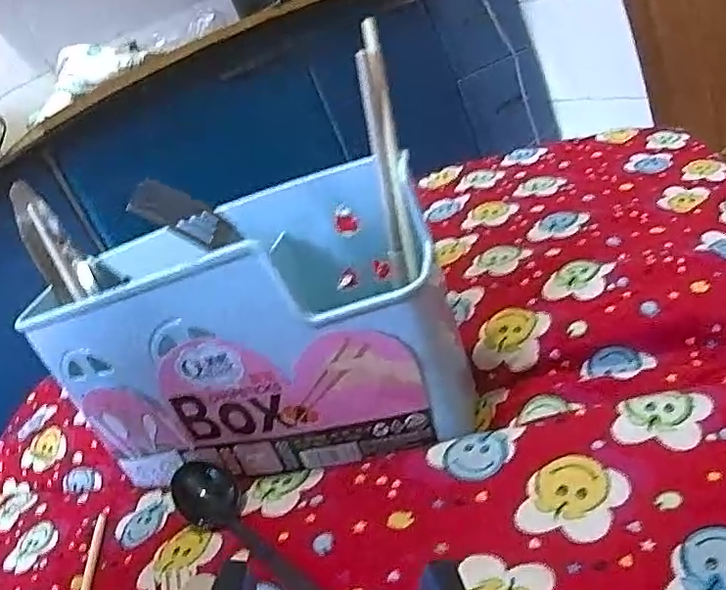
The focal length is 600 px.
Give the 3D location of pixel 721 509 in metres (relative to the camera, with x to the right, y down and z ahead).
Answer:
(0.117, 0.062, 0.160)

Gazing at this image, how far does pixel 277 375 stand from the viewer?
0.772 feet

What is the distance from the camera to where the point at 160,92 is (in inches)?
32.75

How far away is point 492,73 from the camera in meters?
1.377

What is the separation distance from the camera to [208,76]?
0.883 meters

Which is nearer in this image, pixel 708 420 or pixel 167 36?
pixel 708 420

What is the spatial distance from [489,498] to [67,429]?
0.315 meters

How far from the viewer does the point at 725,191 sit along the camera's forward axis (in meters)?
0.338

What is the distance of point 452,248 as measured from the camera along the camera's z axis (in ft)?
1.264

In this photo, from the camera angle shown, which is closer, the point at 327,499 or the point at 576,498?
the point at 576,498

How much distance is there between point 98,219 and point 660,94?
1.280 meters

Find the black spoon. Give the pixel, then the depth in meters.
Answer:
(214, 495), 0.243 meters

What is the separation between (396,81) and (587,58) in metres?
0.607

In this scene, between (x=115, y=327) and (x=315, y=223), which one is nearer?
(x=115, y=327)

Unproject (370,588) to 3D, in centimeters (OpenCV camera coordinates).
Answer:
(0.3, 9.7, 18.3)

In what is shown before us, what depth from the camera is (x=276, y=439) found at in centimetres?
25.3

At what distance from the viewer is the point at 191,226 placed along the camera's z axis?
220 mm

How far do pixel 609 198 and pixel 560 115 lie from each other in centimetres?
134.5

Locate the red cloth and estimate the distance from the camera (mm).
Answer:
(722, 529), 153 mm
